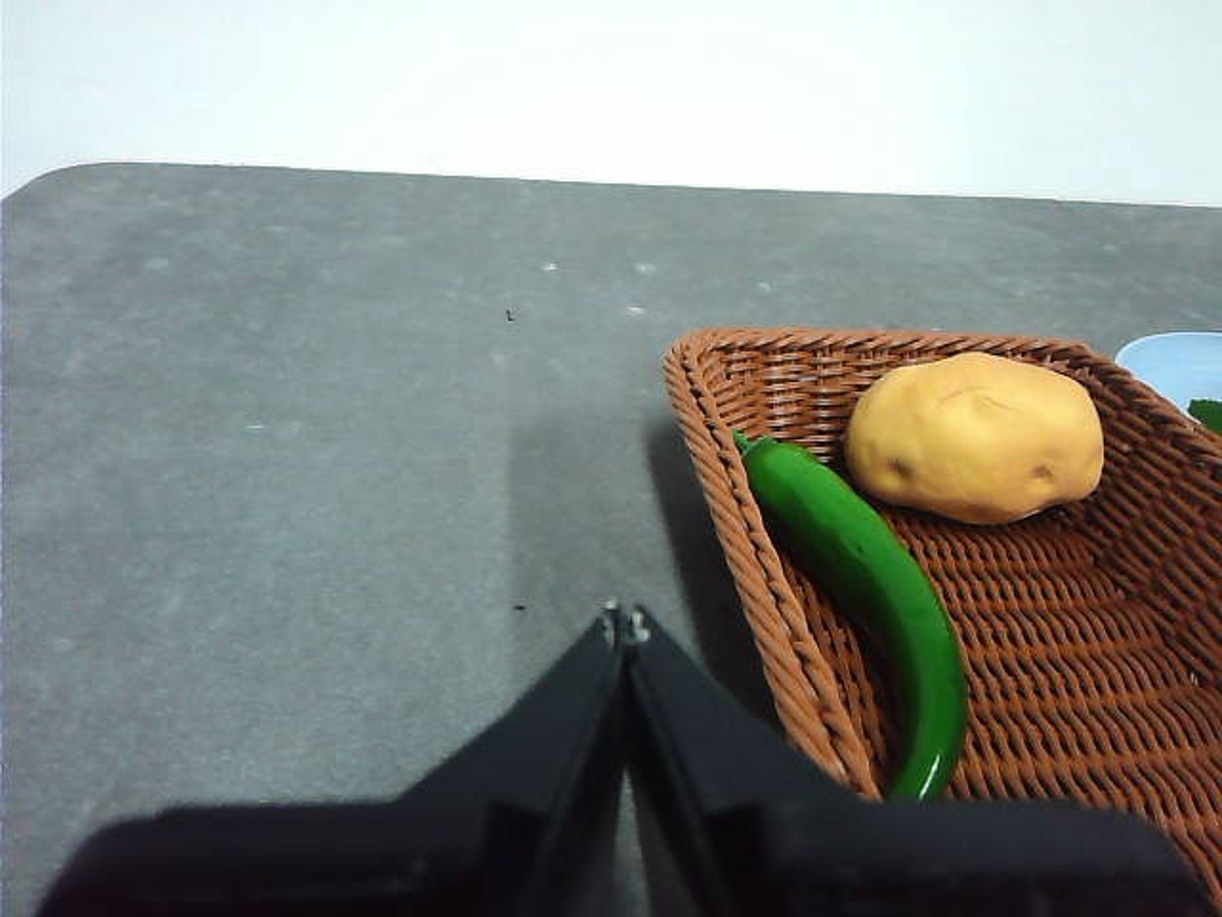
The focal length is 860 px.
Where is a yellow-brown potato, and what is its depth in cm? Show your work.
Position in the image: (974, 438)
Edges: (958, 517), (996, 358)
Size in the image = √((996 - 958)² + (517 - 358)²) = 163 px
True size ≈ 6.4 cm
Distance = focal length × true size / size in the image = 860 × 6.4 / 163 = 33.8 cm
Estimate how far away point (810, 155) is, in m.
0.763
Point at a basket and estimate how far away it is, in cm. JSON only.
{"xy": [1083, 606], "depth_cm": 31.2}
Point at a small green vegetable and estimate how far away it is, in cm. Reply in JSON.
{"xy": [833, 533], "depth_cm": 29.2}
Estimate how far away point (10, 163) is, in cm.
67.1
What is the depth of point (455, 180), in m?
0.716
